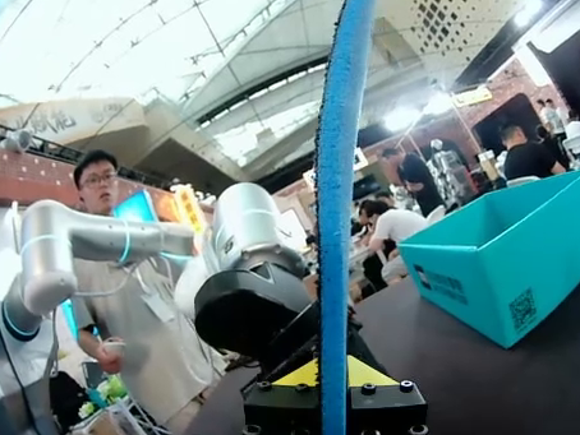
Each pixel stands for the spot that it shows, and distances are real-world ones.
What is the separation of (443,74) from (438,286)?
253.52 inches

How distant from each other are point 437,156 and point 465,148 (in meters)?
1.65

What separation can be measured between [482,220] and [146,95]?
546.3 centimetres

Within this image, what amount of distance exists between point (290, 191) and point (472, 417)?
7274 mm

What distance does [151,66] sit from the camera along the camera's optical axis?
146.67 inches

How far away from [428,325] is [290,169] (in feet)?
23.42

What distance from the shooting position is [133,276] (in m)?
0.83

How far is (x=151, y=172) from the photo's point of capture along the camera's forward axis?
18.856 feet

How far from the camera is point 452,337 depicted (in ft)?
1.07

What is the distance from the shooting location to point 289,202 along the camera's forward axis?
731.7 centimetres

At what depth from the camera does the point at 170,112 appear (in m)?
4.93

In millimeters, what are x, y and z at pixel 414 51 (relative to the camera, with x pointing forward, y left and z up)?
(4940, -2623, 4038)

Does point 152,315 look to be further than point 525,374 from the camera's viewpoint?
Yes

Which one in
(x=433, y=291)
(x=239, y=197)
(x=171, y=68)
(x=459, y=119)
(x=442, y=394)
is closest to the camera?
(x=442, y=394)

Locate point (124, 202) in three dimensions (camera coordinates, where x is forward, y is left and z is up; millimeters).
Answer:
(1518, 1084, 140)

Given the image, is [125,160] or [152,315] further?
[125,160]

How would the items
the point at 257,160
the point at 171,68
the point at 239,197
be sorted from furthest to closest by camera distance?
the point at 257,160, the point at 171,68, the point at 239,197

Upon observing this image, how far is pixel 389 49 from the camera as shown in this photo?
501.4 cm

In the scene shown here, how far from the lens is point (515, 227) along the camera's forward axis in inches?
8.93

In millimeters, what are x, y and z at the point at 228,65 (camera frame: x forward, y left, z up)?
(4684, 1340, 3050)

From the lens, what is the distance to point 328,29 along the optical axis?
15.545 feet

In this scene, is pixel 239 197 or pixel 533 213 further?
pixel 239 197

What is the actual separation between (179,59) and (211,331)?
17.232 ft
